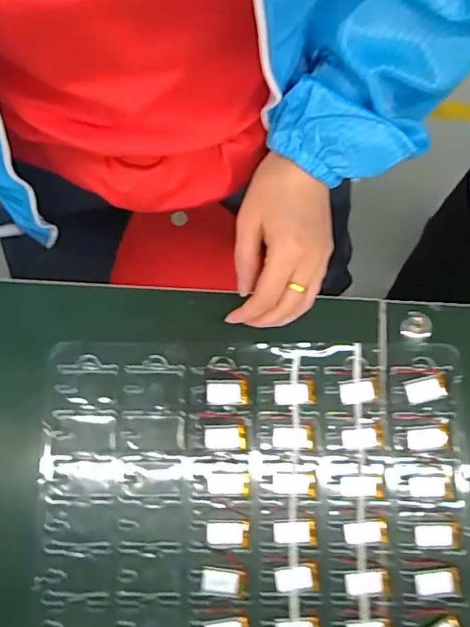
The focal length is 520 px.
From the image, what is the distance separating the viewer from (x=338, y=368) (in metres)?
0.427

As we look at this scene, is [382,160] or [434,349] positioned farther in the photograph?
[434,349]

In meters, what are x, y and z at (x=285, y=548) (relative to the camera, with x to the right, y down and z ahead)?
(0.040, 0.183, 0.398)

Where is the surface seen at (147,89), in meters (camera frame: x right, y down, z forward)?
(-0.046, -0.117, 0.280)

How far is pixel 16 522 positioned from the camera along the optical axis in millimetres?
403

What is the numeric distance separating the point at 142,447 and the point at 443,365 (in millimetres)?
252

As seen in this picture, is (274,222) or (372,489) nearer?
(274,222)

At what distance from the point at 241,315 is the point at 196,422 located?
3.89 inches

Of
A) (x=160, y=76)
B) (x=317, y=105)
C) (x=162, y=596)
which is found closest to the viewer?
(x=160, y=76)

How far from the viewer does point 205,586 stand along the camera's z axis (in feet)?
1.282

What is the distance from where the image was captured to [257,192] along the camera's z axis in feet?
1.215

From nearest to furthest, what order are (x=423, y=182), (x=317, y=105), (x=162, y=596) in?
1. (x=317, y=105)
2. (x=162, y=596)
3. (x=423, y=182)

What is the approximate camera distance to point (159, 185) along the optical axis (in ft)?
1.293

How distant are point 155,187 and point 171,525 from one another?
260mm

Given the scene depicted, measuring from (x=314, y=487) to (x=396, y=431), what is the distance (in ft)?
0.265

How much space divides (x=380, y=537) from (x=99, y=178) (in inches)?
13.59

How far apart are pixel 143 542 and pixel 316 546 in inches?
5.34

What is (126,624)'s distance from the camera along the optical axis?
1.251ft

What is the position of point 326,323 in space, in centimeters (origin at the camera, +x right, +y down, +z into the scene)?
(8.0, 0.9, 45.7)

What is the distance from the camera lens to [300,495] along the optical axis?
0.406 metres

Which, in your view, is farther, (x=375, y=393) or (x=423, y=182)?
(x=423, y=182)

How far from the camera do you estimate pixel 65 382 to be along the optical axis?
42.4 cm

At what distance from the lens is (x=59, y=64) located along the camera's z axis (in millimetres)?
249
